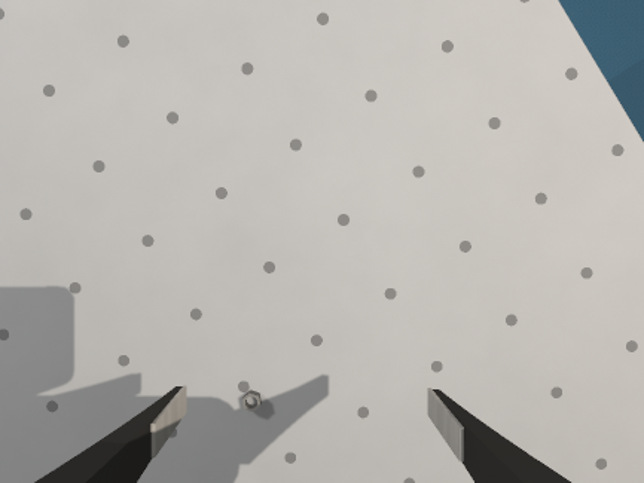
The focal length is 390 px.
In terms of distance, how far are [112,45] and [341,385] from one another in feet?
0.752

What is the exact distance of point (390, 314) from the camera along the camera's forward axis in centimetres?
22.5

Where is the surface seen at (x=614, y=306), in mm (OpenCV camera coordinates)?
(165, 37, 231)

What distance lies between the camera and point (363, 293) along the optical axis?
0.735 ft

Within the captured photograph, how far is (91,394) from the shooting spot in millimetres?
218

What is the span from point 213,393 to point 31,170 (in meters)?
0.162

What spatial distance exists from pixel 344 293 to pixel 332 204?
51 mm

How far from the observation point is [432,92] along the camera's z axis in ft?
0.731

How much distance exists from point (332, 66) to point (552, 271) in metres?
0.168

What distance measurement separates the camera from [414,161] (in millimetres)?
223

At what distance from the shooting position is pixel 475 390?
228mm

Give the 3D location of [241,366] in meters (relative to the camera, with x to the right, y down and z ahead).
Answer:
(-0.046, 0.071, 0.222)

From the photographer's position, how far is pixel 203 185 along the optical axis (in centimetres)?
21.8

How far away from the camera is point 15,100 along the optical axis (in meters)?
0.212
